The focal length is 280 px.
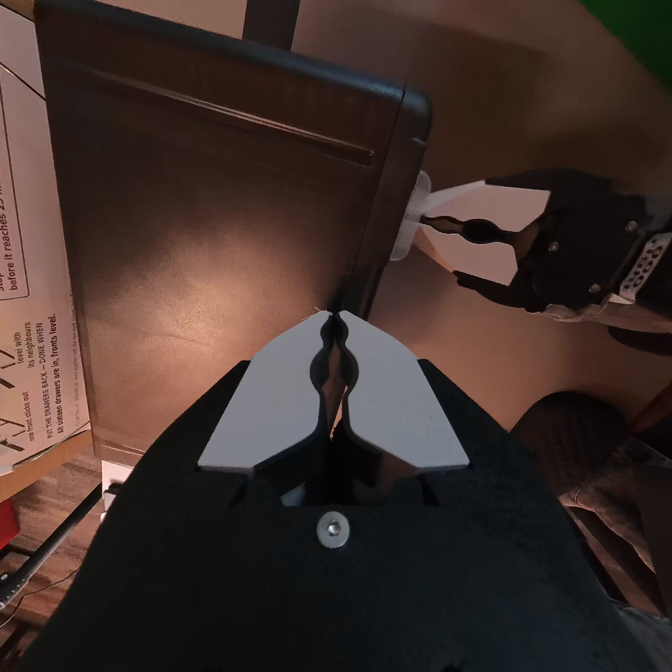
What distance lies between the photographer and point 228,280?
14.4 cm

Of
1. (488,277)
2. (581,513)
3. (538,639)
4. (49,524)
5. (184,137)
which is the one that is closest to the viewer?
(538,639)

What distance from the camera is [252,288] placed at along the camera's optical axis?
5.69 inches

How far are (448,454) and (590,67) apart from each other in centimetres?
38.8

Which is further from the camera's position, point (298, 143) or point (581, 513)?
point (581, 513)

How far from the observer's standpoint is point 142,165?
0.414 ft

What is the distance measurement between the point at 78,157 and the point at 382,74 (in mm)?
276

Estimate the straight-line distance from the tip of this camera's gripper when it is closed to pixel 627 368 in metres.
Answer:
0.436

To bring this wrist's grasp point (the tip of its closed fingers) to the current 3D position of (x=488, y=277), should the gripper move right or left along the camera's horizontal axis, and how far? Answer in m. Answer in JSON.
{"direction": "right", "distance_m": 0.110}

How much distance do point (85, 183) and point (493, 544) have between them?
7.78 inches

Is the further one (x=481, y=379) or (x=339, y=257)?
(x=481, y=379)

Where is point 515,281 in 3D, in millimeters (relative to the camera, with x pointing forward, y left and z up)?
(200, -127, 39)

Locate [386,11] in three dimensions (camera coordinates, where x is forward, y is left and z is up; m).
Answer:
(0.254, -0.046, 0.292)

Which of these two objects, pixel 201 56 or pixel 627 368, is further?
pixel 627 368

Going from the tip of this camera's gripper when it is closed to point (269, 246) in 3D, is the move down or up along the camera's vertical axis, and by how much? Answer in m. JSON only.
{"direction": "up", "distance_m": 0.033}

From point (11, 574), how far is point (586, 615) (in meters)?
0.842

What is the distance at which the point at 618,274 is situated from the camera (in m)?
0.184

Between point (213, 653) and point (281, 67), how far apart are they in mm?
161

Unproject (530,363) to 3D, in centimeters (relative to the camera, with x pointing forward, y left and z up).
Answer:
(37.2, -25.6, -3.6)

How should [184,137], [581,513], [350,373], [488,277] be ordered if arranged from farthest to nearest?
[581,513] > [488,277] > [184,137] > [350,373]

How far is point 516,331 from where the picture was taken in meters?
0.358

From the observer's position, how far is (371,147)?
0.376 ft

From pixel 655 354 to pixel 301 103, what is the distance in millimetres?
489

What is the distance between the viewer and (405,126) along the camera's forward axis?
0.111m

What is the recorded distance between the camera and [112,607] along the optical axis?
41 millimetres

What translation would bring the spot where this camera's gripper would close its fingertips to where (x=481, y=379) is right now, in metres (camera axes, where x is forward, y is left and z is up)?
(0.246, -0.201, -0.070)

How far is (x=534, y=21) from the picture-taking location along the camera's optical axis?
24.7 centimetres
